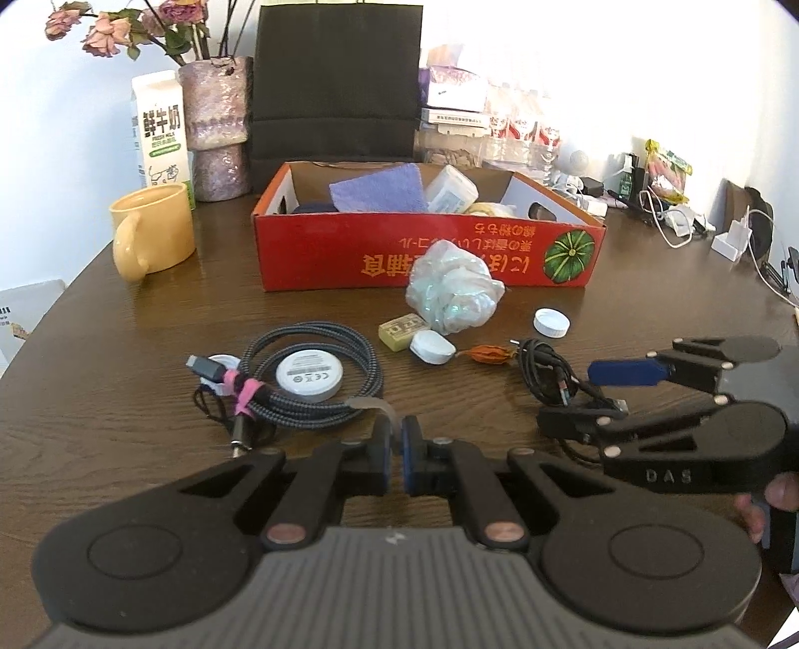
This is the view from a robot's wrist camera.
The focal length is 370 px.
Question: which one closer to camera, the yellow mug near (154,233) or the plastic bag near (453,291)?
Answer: plastic bag

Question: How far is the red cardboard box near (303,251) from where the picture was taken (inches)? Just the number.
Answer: 11.5

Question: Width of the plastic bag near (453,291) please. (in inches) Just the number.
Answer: 2.6

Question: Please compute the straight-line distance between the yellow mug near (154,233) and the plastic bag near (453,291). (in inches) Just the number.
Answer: 11.9

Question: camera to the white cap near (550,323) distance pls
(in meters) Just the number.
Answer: 0.285

